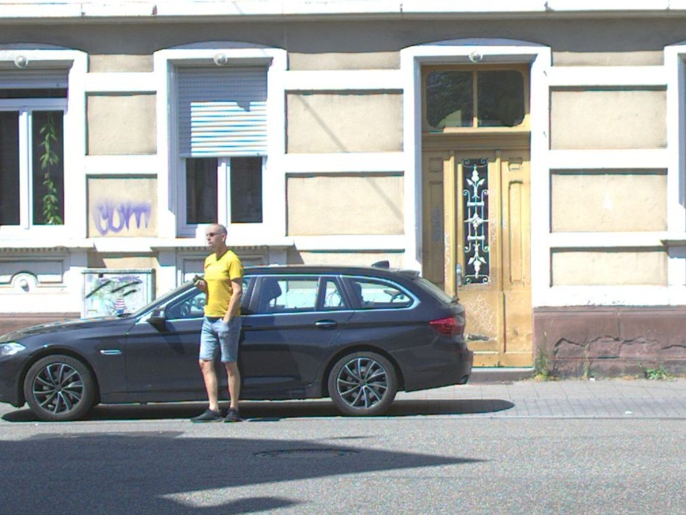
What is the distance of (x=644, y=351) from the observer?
27.6 meters

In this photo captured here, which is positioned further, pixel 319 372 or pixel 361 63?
pixel 361 63

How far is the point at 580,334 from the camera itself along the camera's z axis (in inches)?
1086

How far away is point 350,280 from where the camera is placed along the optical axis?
23.3 meters

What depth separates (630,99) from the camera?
27.7 meters

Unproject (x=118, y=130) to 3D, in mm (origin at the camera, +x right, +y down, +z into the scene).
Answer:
(-2654, -1488, 27999)

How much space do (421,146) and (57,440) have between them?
9299 millimetres

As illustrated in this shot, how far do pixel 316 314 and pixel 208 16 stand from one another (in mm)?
5975

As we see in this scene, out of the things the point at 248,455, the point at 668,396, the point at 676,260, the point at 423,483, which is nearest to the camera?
the point at 423,483

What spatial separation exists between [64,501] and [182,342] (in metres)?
7.98

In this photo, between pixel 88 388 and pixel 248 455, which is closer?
pixel 248 455

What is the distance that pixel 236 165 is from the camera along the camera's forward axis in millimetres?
28119

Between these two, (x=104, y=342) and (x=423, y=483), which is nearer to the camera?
(x=423, y=483)

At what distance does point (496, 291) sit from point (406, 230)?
1.31 metres

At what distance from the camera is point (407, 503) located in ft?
47.4

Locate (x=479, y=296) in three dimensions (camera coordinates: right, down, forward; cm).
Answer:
(162, 46, 2803)

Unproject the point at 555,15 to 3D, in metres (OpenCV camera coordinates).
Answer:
(2.49, -2.81, 27.63)

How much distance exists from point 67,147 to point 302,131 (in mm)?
2860

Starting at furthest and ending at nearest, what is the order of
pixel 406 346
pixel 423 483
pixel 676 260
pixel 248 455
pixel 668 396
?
pixel 676 260 > pixel 668 396 > pixel 406 346 > pixel 248 455 > pixel 423 483

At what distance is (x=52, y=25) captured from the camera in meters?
28.0

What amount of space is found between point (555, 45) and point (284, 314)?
6550 mm

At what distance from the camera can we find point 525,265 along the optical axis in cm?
2802

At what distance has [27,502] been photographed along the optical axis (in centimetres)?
1504
